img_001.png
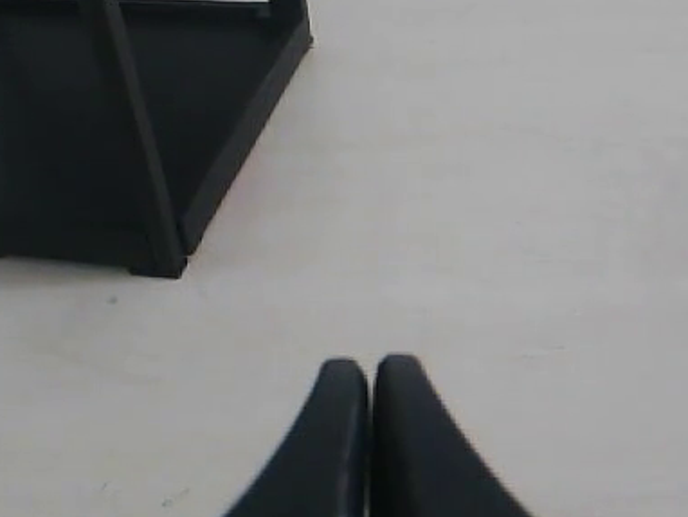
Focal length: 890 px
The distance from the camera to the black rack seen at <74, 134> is 48 centimeters.
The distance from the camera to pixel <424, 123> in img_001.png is 48 centimeters.
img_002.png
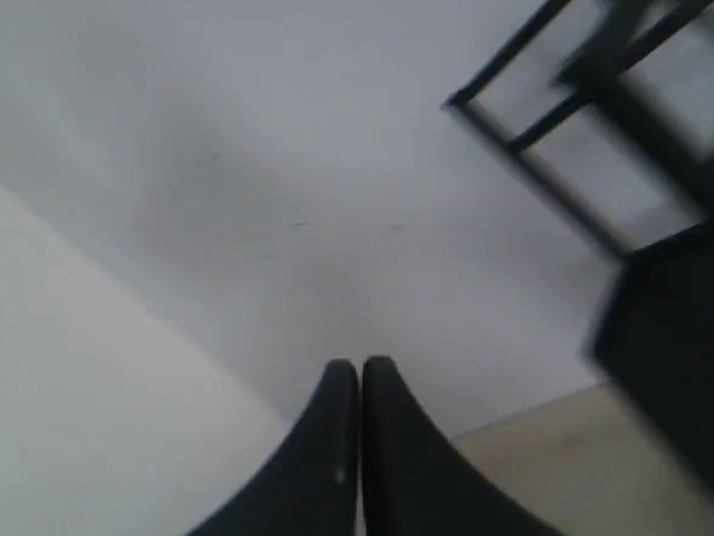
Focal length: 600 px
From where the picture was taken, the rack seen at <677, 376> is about 38 centimeters away.
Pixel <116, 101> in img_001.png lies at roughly 35 centimeters from the camera.
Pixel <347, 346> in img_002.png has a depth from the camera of 93 centimeters.
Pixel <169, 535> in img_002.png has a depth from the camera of 97 centimeters.
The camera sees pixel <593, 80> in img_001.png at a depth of 50 centimeters.
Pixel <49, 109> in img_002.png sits 83 centimeters from the camera.
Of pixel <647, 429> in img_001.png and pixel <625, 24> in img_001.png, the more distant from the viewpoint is pixel <625, 24> in img_001.png.
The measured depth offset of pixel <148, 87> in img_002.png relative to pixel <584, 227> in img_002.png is 24 centimeters.
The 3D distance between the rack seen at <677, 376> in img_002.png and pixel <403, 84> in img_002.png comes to 37 centimeters.
